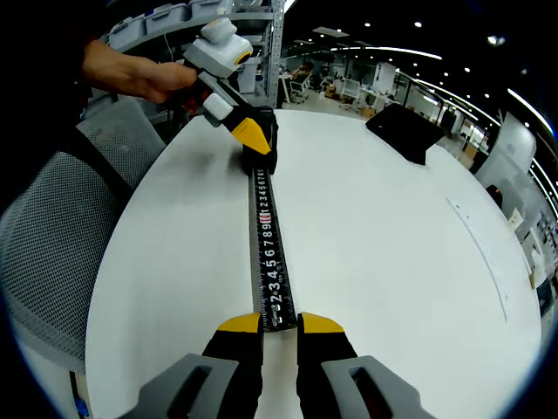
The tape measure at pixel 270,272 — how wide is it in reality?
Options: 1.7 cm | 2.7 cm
2.7 cm

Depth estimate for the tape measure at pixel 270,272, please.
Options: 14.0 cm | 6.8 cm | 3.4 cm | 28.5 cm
14.0 cm

